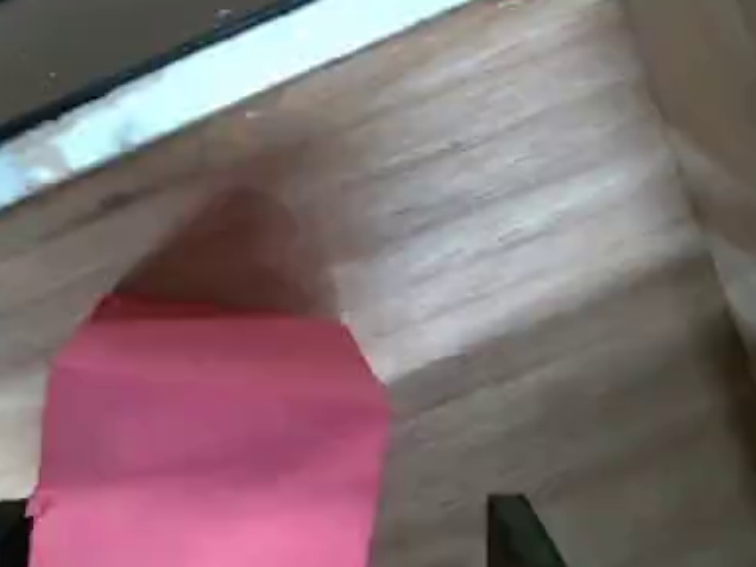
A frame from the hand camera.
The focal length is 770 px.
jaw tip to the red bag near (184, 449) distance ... 3.3cm
